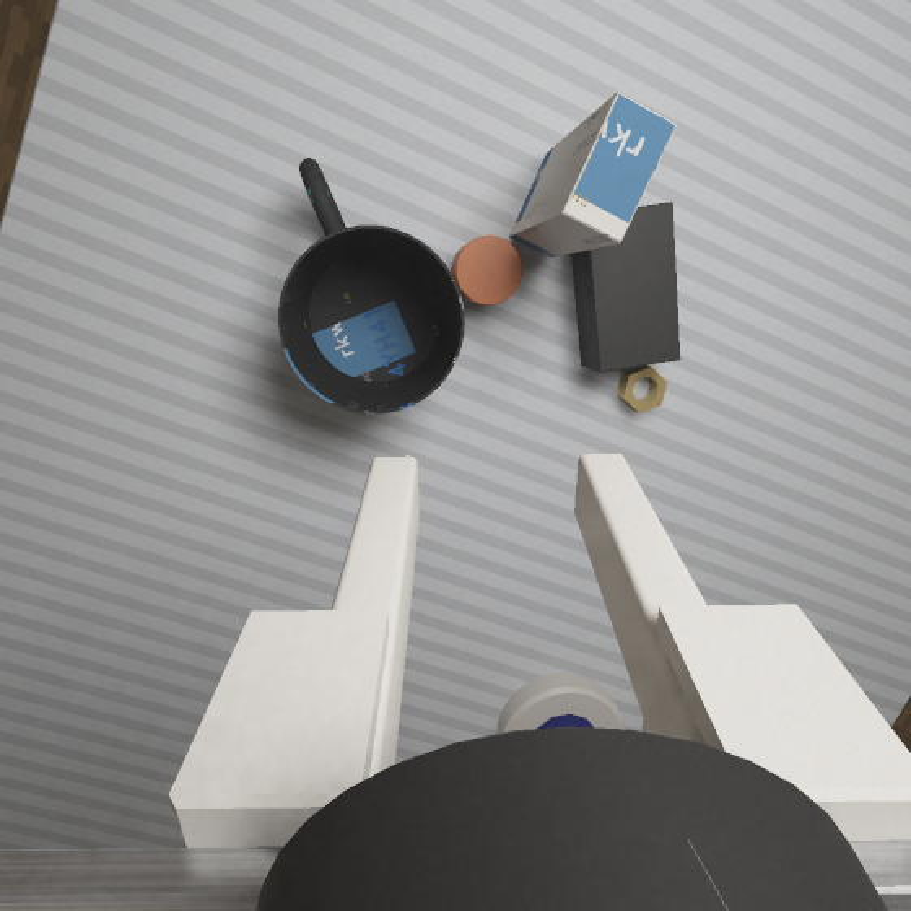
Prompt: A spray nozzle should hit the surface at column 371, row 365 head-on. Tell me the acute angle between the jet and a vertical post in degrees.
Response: 0 deg

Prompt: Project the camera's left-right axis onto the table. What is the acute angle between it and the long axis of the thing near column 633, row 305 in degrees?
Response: 82 deg

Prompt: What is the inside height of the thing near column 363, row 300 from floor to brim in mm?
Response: 76 mm

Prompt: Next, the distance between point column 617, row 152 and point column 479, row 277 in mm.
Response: 113 mm

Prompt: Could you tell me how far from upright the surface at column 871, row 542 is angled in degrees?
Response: 90 deg

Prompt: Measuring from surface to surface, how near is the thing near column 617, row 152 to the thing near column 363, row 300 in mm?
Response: 48 mm

